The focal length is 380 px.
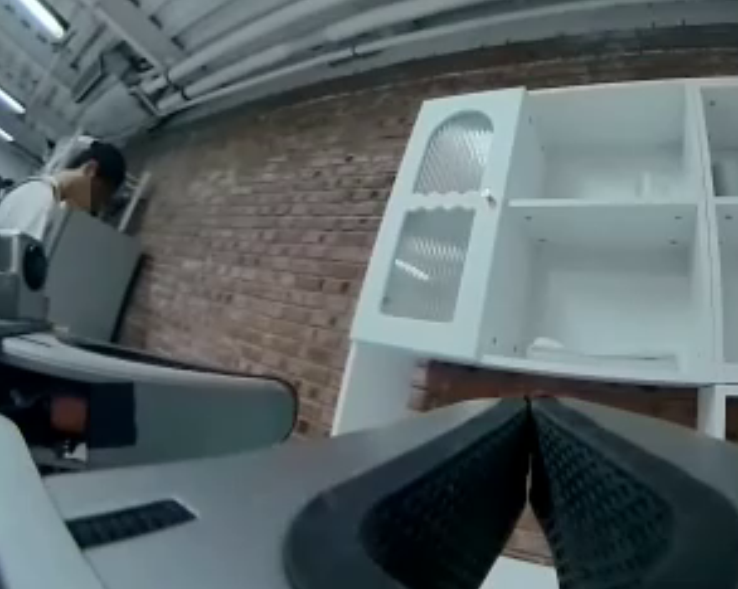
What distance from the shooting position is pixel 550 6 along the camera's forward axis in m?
1.015

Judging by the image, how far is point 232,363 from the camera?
5.294 feet

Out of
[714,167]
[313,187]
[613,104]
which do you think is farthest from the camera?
[313,187]

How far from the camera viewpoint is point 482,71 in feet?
4.284

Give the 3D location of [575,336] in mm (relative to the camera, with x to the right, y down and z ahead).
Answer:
(456, 113, 790)

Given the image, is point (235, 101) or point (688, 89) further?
point (235, 101)

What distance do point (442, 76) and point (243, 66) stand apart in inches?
48.76

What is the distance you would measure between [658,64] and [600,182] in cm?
59.0

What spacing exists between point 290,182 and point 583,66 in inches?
52.87

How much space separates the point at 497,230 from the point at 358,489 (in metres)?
0.702

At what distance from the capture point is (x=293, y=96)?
6.869 ft

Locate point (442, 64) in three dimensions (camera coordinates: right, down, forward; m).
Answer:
(0.255, -0.996, 1.463)

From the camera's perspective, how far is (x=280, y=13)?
1.573 metres

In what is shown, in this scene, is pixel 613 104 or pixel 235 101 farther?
pixel 235 101

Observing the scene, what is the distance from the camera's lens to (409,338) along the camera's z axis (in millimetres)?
765

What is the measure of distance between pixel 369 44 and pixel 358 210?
2.679 feet

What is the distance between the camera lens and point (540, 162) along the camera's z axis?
88.0 centimetres

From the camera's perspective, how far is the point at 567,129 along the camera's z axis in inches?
32.18

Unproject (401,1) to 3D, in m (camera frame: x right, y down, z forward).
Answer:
(0.039, -1.195, 1.324)

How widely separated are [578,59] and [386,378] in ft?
4.099

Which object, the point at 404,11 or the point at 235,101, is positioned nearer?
the point at 404,11

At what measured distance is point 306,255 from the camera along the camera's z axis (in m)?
1.532

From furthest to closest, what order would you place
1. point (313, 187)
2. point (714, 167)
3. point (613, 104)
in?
1. point (313, 187)
2. point (613, 104)
3. point (714, 167)
